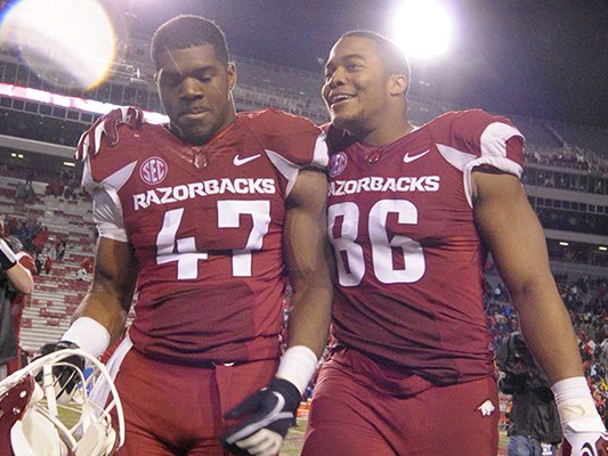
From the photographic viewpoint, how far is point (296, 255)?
92.1 inches

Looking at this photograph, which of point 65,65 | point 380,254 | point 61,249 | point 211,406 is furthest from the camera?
point 65,65

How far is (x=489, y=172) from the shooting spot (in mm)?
2493

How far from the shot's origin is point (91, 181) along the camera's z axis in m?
2.36

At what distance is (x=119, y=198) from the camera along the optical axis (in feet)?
7.72

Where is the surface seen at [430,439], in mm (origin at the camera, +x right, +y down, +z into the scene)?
(403, 674, 2334)

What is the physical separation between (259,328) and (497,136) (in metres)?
1.05

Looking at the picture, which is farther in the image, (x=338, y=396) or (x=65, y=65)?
(x=65, y=65)

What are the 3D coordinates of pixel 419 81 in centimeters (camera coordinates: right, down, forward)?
(557, -708, 3539)

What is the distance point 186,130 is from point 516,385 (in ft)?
15.5

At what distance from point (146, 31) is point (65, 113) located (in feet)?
29.2

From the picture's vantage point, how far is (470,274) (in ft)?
8.32

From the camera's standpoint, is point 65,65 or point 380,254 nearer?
point 380,254

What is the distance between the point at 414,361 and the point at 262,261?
61 cm

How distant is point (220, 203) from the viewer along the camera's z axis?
88.8 inches

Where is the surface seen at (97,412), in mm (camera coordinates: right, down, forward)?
(-579, 517, 2043)

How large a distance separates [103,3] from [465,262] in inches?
1297

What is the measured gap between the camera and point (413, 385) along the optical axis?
2384 mm

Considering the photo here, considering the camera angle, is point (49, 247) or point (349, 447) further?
point (49, 247)

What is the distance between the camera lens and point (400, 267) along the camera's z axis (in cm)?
252

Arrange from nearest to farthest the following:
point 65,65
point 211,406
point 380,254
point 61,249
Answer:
point 211,406 → point 380,254 → point 61,249 → point 65,65

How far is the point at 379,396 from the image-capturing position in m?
2.41

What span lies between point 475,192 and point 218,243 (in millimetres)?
918
